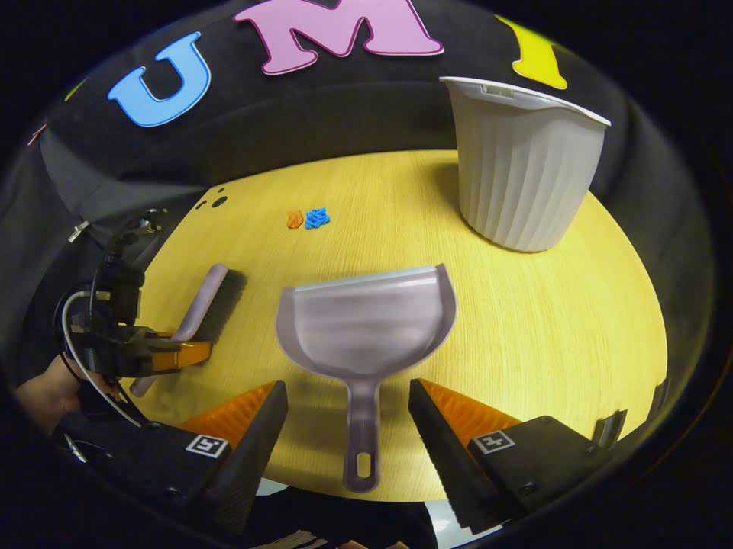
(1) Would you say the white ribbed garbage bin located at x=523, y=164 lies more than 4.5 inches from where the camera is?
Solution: Yep.
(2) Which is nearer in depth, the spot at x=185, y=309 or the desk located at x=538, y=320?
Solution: The desk located at x=538, y=320.
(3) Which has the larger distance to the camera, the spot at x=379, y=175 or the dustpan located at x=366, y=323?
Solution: The spot at x=379, y=175.
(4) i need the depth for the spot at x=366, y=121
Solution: 46.6 centimetres.
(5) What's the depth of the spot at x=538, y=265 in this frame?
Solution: 28.4 centimetres.
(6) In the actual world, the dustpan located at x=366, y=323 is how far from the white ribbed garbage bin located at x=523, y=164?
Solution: 27.1 centimetres.
